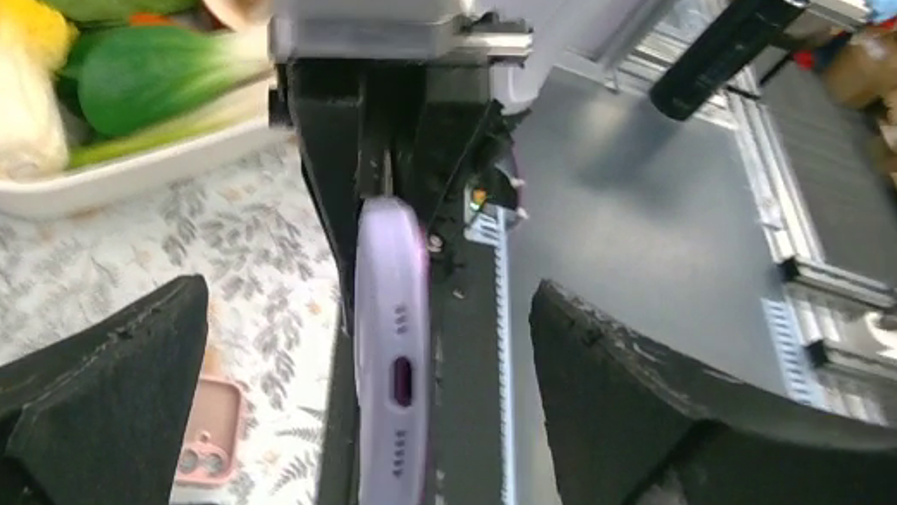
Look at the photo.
Laterally, the lilac phone case at column 391, row 262 lies away from the gripper tips by 6 mm right.
Counting only the direction the gripper points, the lilac phone case at column 391, row 262 is ahead of the jaw tips by 7 mm.
